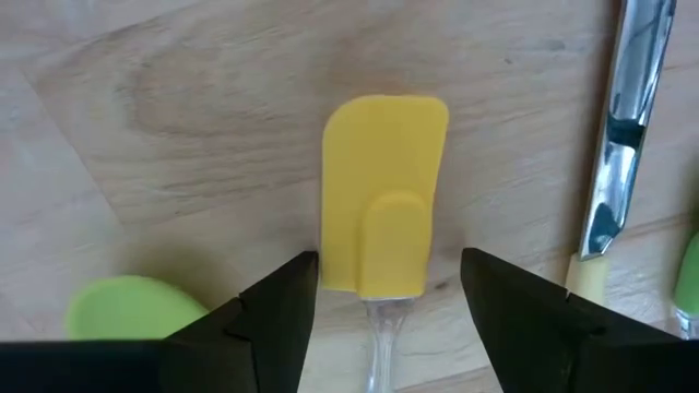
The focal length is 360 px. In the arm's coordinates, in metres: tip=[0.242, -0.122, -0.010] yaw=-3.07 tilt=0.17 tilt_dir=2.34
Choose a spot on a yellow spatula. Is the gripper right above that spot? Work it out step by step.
Yellow spatula: at (384, 197)
Going straight down, the gripper lands at: (385, 261)
Gap right in the picture ~ -0.003 m
Gap up in the picture ~ 0.027 m
Picture right, in the arm's axes = (cos(yaw), sin(yaw)) = (cos(-3.07), sin(-3.07)) = (-0.997, -0.072)
Picture up, in the arm's axes = (-sin(yaw), cos(yaw)) = (0.072, -0.997)
Move = gap right * picture right + gap up * picture up = -0.003 * (-0.997, -0.072) + 0.027 * (0.072, -0.997) = (0.005, -0.027) m
Target = tip + move = (0.242, -0.122) + (0.005, -0.027) = (0.247, -0.149) m
Length of the move = sqrt(0.005**2 + (-0.027)**2) = 0.027 m
Lined up (within 0.02 m)? 0.027 >= 0.02, so no
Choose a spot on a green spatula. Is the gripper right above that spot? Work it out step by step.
Green spatula: at (132, 309)
Going straight down, the gripper lands at: (385, 261)
Gap right in the picture ~ -0.072 m
Gap up in the picture ~ -0.003 m
Picture right, in the arm's axes = (cos(yaw), sin(yaw)) = (cos(-3.07), sin(-3.07)) = (-0.997, -0.072)
Picture up, in the arm's axes = (-sin(yaw), cos(yaw)) = (0.072, -0.997)
Move = gap right * picture right + gap up * picture up = -0.072 * (-0.997, -0.072) + (-0.003) * (0.072, -0.997) = (0.072, 0.008) m
Target = tip + move = (0.242, -0.122) + (0.072, 0.008) = (0.314, -0.114) m
Length of the move = sqrt(0.072**2 + 0.008**2) = 0.072 m
Lined up (within 0.02 m)? 0.072 >= 0.02, so no
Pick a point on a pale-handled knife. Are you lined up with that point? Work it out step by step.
Pale-handled knife: at (617, 143)
Going straight down, the gripper lands at: (385, 261)
Gap right in the picture ~ 0.057 m
Gap up in the picture ~ 0.039 m
Picture right, in the arm's axes = (cos(yaw), sin(yaw)) = (cos(-3.07), sin(-3.07)) = (-0.997, -0.072)
Picture up, in the arm's axes = (-sin(yaw), cos(yaw)) = (0.072, -0.997)
Move = gap right * picture right + gap up * picture up = 0.057 * (-0.997, -0.072) + 0.039 * (0.072, -0.997) = (-0.054, -0.043) m
Target = tip + move = (0.242, -0.122) + (-0.054, -0.043) = (0.188, -0.165) m
Length of the move = sqrt((-0.054)**2 + (-0.043)**2) = 0.069 m
Lined up (within 0.02 m)? 0.069 >= 0.02, so no
